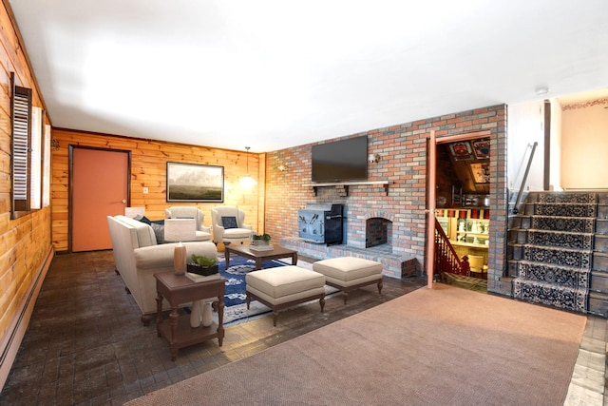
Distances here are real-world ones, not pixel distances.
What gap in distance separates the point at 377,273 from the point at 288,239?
3086mm

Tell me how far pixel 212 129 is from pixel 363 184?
2.97 metres

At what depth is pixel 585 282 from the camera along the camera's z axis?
10.8ft

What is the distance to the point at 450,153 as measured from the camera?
608 centimetres

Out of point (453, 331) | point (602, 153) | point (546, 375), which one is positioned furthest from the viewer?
point (602, 153)

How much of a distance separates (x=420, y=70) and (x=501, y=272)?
271 cm

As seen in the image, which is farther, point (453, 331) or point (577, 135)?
point (577, 135)

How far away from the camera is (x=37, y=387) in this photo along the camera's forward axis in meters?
1.77

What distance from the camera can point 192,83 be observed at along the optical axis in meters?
3.31

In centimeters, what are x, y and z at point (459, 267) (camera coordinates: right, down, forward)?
(252, 105, 483)

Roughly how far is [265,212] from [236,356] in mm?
5979

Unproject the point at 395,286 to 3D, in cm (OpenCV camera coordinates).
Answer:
(121, 110, 394)

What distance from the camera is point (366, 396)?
1.75m

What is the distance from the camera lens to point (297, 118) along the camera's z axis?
4.68 meters

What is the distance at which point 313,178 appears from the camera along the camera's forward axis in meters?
6.47

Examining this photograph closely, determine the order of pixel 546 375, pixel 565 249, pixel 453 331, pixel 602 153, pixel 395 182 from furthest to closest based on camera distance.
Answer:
pixel 602 153 → pixel 395 182 → pixel 565 249 → pixel 453 331 → pixel 546 375

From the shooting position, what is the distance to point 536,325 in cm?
276

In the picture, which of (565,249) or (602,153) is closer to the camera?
(565,249)

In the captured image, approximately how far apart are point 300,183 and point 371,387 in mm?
5335

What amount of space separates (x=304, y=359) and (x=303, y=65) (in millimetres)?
2520

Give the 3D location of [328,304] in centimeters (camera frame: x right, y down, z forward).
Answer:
(26, 110, 321)

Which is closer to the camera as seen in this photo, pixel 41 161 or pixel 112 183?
pixel 41 161

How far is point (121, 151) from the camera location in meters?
6.20
